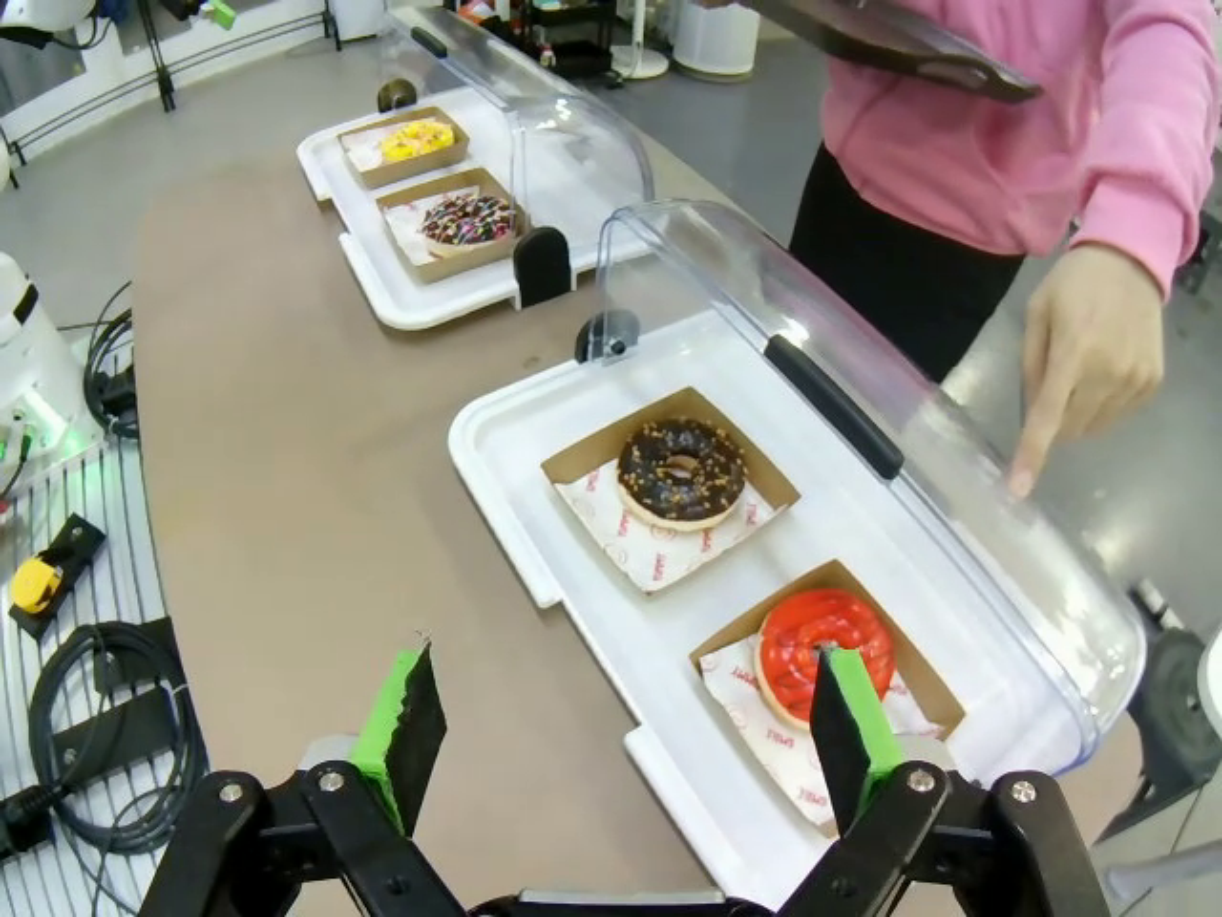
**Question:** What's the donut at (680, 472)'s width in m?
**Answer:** 0.092 meters

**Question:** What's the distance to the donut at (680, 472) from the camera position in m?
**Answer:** 0.501 meters

